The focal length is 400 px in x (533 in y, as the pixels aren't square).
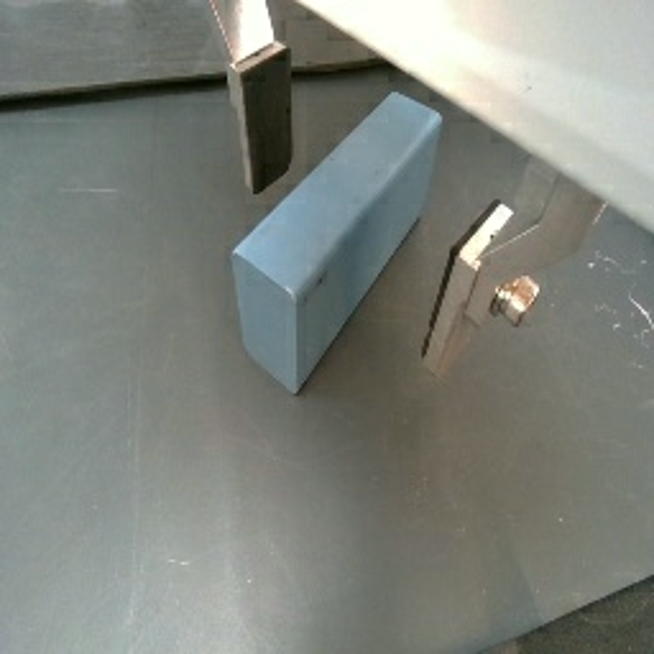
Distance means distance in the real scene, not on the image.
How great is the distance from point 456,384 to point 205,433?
0.092m

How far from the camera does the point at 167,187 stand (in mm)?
203

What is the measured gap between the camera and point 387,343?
0.158m

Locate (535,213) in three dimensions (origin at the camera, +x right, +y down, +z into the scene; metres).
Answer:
(0.054, -0.022, 0.098)

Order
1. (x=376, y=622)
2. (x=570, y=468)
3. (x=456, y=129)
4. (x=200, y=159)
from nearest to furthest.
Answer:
1. (x=376, y=622)
2. (x=570, y=468)
3. (x=200, y=159)
4. (x=456, y=129)

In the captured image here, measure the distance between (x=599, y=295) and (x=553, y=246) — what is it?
0.339 feet

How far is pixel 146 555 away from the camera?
0.384 feet

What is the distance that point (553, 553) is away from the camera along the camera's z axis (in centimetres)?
12.1

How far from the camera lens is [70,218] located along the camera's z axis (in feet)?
0.621

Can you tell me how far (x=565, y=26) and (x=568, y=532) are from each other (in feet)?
0.372

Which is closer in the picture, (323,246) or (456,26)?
(456,26)

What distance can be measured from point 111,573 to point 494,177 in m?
0.217

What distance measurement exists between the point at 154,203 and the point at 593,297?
0.206 m

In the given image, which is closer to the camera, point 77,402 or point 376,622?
point 376,622

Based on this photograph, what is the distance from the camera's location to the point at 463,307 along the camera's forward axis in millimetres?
112

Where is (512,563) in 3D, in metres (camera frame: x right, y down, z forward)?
(0.058, 0.053, 0.119)

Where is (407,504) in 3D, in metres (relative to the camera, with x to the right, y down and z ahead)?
(0.028, 0.042, 0.127)

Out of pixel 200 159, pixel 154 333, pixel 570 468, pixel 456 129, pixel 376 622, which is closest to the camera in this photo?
pixel 376 622

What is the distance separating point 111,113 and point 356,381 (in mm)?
197

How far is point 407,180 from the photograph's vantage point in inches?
6.22

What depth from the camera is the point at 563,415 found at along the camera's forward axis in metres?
0.144

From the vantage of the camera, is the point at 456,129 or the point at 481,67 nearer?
the point at 481,67

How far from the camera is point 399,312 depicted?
166 millimetres
